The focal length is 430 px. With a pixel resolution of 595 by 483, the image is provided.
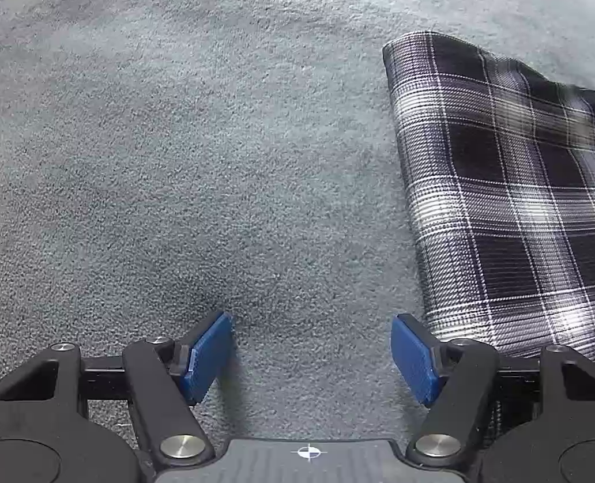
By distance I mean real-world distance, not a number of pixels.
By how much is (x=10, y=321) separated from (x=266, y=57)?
0.17m

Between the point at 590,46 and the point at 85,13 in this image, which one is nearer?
the point at 85,13

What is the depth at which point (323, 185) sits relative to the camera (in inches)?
7.19

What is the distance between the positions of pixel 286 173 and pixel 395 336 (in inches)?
3.38

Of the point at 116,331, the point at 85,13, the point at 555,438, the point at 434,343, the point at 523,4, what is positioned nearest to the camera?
the point at 555,438

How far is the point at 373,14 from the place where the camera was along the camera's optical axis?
0.24 metres

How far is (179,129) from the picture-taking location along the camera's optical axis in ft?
0.58

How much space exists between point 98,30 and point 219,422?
19.8cm

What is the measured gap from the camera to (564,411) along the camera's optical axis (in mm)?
62

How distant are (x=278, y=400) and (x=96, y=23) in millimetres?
206

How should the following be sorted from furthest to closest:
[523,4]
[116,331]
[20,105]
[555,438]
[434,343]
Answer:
[523,4] → [20,105] → [116,331] → [434,343] → [555,438]

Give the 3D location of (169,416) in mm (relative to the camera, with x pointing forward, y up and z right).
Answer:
(71, -32, -23)

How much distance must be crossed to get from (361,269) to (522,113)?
0.429 ft

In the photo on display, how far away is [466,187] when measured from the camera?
0.587ft

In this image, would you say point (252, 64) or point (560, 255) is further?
point (252, 64)

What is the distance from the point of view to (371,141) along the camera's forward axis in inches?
7.84

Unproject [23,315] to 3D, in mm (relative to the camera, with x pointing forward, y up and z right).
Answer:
(133, -29, -101)

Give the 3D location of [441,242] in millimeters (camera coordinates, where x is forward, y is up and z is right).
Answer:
(170, -1, 60)

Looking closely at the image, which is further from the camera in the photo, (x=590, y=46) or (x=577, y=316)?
(x=590, y=46)

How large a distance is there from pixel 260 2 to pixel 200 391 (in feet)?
0.71

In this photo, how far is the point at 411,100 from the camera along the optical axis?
0.634 ft

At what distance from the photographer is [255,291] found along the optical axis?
0.521ft

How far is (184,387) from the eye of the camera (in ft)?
0.30
